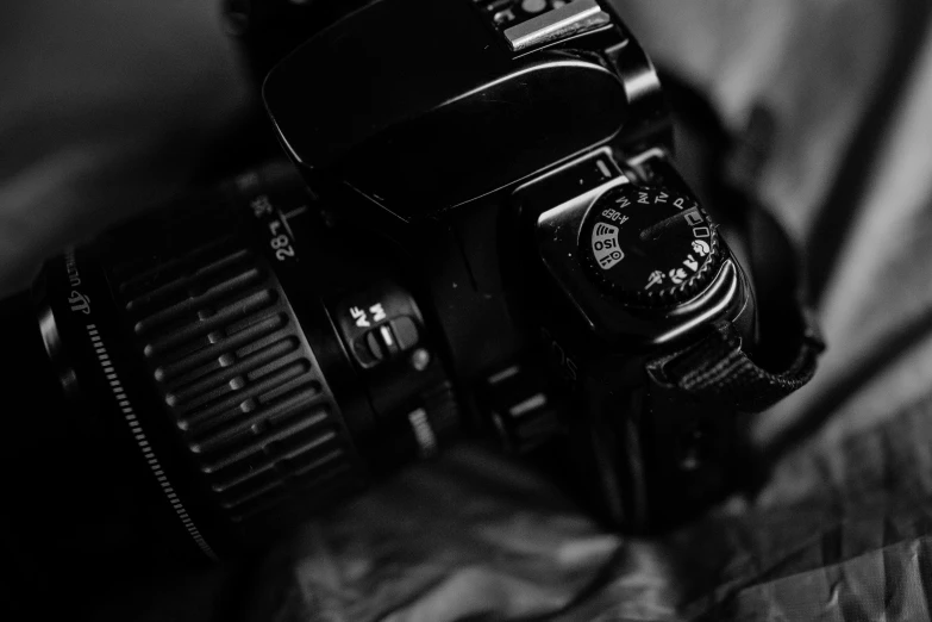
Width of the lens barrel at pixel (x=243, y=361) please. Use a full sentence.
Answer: For the lens barrel at pixel (x=243, y=361), the width is 0.070m.
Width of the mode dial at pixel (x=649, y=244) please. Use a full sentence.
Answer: For the mode dial at pixel (x=649, y=244), the width is 0.021m.
